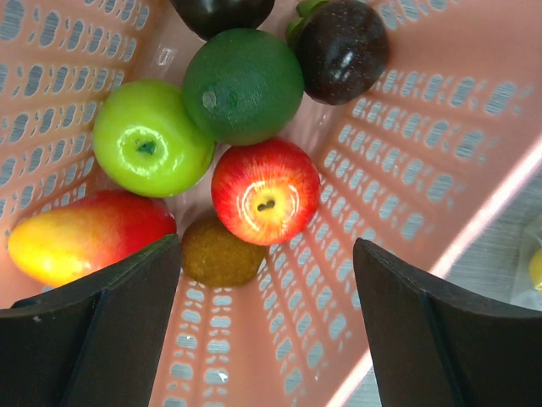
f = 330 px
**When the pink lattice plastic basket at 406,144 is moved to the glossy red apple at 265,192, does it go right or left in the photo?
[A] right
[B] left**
B

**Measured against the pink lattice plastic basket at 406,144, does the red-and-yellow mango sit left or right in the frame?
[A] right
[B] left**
B

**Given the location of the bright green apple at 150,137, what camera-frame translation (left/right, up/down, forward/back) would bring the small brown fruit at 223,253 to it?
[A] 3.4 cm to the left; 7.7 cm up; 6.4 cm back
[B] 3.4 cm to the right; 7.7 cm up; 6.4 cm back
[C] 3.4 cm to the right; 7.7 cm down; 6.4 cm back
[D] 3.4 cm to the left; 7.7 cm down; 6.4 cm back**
A

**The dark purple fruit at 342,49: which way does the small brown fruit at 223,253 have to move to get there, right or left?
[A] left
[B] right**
B

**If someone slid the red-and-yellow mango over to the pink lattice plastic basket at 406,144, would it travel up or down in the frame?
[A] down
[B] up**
B

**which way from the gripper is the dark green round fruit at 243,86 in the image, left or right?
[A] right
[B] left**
B

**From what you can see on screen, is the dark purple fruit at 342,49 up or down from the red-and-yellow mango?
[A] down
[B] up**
B

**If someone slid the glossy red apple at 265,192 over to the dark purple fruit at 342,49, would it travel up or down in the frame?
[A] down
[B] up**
B

